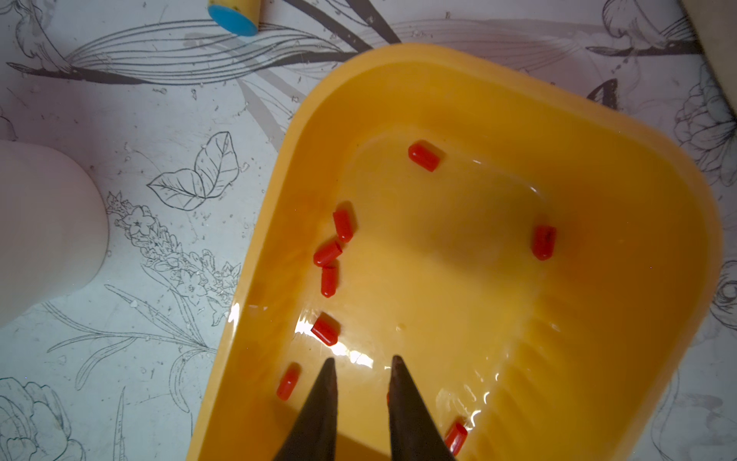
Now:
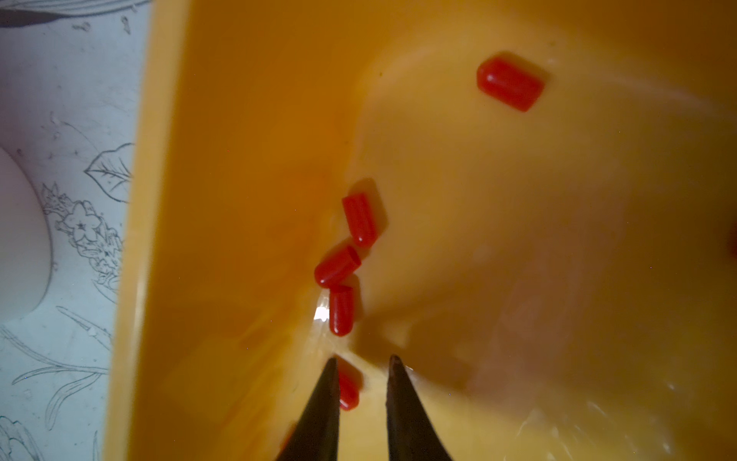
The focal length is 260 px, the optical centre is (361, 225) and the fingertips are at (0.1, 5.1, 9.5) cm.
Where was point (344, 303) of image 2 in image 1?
[330, 277]
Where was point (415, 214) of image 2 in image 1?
[374, 223]
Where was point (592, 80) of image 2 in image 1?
[463, 159]
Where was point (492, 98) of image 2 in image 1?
[415, 163]
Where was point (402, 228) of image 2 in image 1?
[366, 232]
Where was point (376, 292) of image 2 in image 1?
[349, 270]
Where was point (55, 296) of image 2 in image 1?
[104, 276]
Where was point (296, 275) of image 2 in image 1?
[301, 258]
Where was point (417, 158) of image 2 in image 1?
[376, 191]
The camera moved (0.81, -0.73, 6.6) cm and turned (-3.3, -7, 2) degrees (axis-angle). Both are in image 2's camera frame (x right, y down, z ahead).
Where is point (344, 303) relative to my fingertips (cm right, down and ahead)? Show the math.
Match in image 1: (330, 277)
Lens distortion: small
With the camera's turn undone = (330, 277) rotated by (3.3, 7, -2) degrees = (364, 262)
Parallax in y = 262 - 303 = -41 px
Pixels from centre = 262 - 225 = 37 px
Depth = (focal length * move down - pixels from centre * move ahead) / parallax = (260 * (-0.73) - 37 * 6.6) / (-41) = (-189.8 - 244.2) / (-41) = -434 / (-41) = 10.6 cm
Right of the camera ~ -0.7 cm
Down from the camera ~ 3.0 cm
Offset = (right, down, depth) - fingertips = (-0.7, 3.0, 10.6) - (0.1, 5.1, 9.5) = (-0.8, -2.1, 1.1) cm
Would closing now pinch that exact spot? no
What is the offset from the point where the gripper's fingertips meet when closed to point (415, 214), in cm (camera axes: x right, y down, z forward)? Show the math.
Match in image 1: (374, 223)
Lens distortion: small
With the camera's turn undone = (374, 223) rotated by (3.3, 7, -2) degrees = (406, 207)
Parallax in x = 406 - 415 = -9 px, too small to triangulate
Estimated depth ~ 9.5 cm
Right of the camera = (x - centre x) * depth / focal length = (415 - 361) * 9.5 / 260 = 2.0 cm
Down from the camera = (y - centre y) * depth / focal length = (214 - 225) * 9.5 / 260 = -0.4 cm
Offset = (right, down, depth) - fingertips = (2.0, -0.4, 9.5) - (0.1, 5.1, 9.5) = (1.9, -5.5, 0.0) cm
Would closing now pinch that exact spot? no
